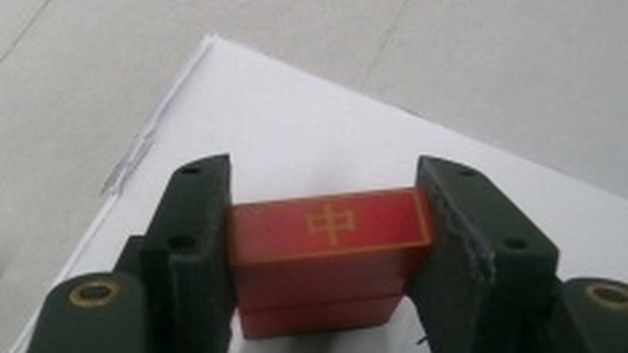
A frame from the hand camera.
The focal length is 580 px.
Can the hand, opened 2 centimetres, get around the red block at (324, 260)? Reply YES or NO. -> NO.
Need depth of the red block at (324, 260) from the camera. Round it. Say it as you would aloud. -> Ten centimetres.
